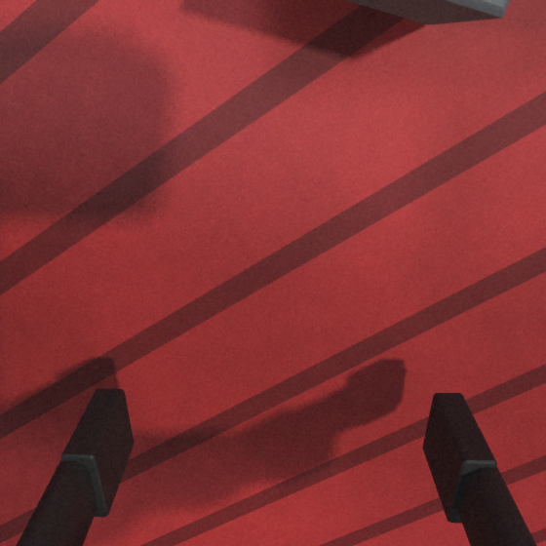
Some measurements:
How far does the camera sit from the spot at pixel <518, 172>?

roughly 12 centimeters

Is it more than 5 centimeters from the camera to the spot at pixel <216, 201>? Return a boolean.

true

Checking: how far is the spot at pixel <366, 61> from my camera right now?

roughly 11 centimeters

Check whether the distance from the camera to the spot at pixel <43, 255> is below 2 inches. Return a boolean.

false

